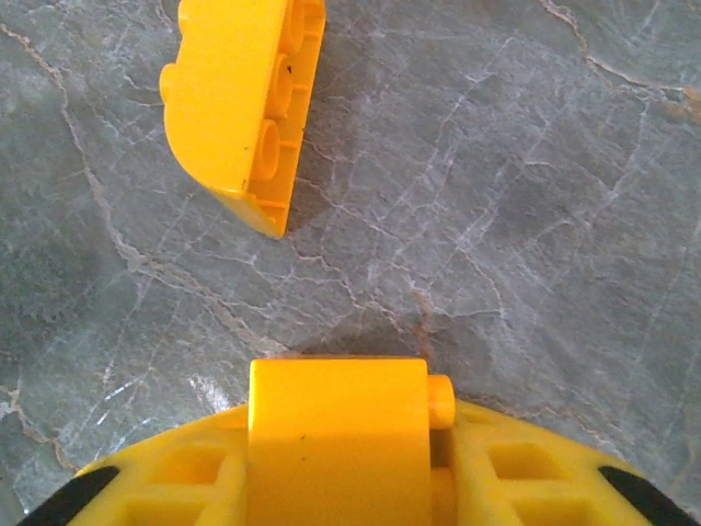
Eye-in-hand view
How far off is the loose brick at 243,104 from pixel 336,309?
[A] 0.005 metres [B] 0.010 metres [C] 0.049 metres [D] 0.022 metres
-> C
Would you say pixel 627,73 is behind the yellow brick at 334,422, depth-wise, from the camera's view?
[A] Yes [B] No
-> A
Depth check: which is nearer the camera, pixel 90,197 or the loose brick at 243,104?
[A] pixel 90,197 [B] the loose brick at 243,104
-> B
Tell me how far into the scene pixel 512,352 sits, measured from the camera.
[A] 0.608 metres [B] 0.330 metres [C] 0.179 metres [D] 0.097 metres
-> D
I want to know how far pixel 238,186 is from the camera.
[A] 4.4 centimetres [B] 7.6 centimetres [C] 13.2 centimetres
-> B
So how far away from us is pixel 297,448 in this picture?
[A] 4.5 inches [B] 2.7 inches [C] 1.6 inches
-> B
